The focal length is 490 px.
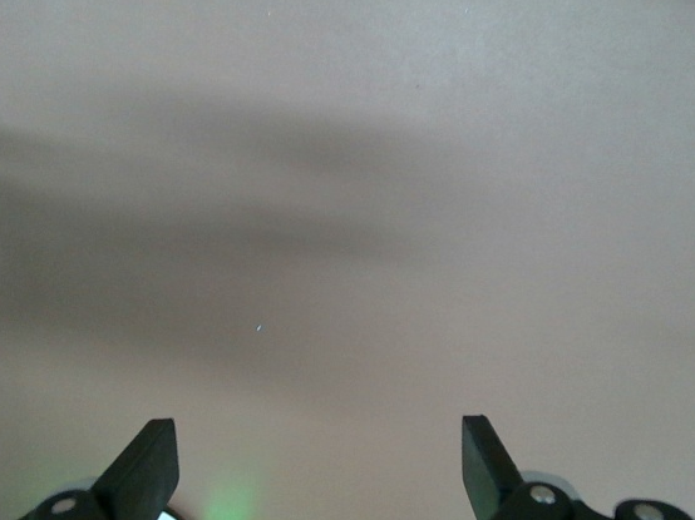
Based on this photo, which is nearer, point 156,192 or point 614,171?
point 614,171

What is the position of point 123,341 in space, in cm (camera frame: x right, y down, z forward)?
(-24.4, 8.9, 53.2)

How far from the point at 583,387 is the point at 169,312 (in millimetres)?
438

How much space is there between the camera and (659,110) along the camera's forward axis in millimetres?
398

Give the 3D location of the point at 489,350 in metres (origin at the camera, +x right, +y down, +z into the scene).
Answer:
(0.145, 0.092, 0.494)

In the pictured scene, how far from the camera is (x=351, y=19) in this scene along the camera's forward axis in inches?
15.58

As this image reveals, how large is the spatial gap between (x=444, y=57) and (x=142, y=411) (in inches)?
19.58

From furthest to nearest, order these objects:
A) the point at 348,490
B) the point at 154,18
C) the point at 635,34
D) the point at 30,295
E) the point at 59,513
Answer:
the point at 348,490 → the point at 30,295 → the point at 154,18 → the point at 635,34 → the point at 59,513

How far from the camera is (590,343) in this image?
481 millimetres

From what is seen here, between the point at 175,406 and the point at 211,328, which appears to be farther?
the point at 175,406

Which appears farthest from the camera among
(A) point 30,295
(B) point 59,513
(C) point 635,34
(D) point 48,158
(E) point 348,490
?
(E) point 348,490

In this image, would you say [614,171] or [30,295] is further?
[30,295]

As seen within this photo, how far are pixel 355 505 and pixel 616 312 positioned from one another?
369 millimetres

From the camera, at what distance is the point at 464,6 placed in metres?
0.38

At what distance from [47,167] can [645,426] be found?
66.3cm

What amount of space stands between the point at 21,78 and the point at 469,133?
1.343 feet

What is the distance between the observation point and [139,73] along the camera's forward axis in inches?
16.85

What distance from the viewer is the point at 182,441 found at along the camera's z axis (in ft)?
1.89

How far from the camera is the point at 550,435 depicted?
52.4 cm

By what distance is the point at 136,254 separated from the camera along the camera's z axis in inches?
19.42

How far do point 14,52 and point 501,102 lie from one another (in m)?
0.43

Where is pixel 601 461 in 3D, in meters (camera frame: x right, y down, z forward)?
(0.278, 0.221, 0.530)

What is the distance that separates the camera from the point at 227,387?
0.54m
